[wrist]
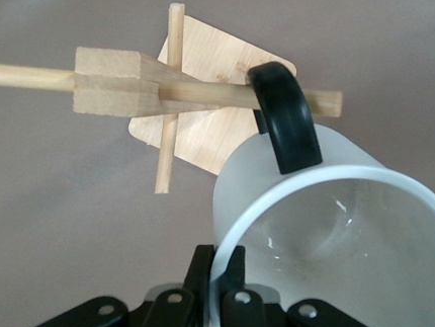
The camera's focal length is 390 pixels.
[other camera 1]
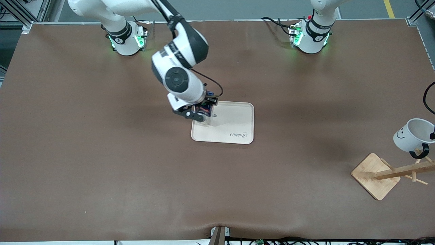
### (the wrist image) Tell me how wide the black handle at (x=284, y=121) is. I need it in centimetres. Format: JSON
{"result_cm": 1.6}

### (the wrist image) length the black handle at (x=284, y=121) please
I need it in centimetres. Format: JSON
{"result_cm": 4.3}

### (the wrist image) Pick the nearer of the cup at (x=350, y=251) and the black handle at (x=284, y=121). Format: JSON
{"result": "black handle"}

